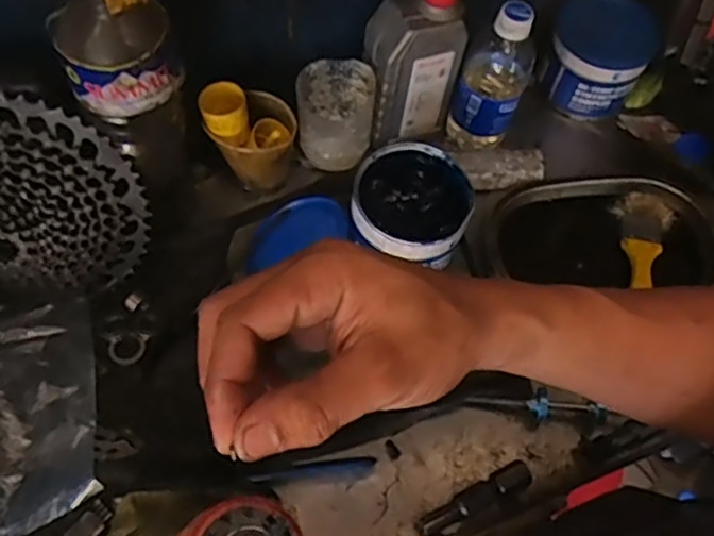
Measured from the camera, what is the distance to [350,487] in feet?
1.75

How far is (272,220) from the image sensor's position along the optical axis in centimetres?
63.1

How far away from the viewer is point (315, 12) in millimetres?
593

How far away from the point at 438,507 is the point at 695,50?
0.52 meters

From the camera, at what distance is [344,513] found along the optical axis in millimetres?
524

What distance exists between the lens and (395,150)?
589 mm

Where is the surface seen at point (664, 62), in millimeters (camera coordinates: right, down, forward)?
(321, -214, 712)

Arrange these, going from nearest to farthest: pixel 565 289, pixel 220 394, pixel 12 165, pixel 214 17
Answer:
pixel 220 394 → pixel 565 289 → pixel 12 165 → pixel 214 17

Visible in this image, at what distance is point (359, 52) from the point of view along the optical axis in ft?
2.06

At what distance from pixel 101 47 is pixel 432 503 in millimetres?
407

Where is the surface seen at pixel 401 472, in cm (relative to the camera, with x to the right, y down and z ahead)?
(3.5, 16.1, 53.8)

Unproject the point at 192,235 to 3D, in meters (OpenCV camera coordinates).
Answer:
(-0.153, -0.030, 0.638)

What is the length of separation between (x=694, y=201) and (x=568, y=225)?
5.05 inches

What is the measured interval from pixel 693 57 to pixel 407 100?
0.31m

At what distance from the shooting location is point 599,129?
0.74m

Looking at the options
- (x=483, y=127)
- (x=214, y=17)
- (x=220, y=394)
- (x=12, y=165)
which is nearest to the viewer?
(x=220, y=394)

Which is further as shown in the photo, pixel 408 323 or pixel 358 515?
pixel 358 515

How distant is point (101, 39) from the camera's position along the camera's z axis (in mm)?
452

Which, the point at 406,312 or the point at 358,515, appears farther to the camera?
the point at 358,515

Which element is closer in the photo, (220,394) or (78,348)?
(220,394)

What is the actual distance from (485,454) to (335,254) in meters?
0.34

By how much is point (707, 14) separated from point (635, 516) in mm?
484

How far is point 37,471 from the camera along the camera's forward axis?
515mm
